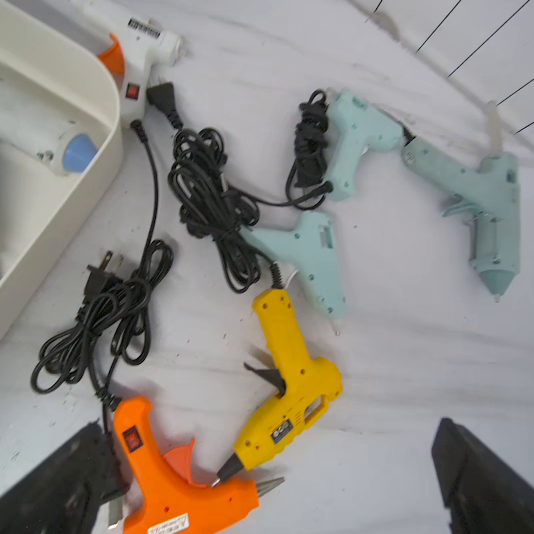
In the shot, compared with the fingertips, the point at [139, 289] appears higher.
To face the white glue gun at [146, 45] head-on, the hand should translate 5 in to the left and 4 in up.
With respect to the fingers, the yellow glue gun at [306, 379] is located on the right.
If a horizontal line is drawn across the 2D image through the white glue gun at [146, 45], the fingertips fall below it.
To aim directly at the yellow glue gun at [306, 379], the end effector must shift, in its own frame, down.
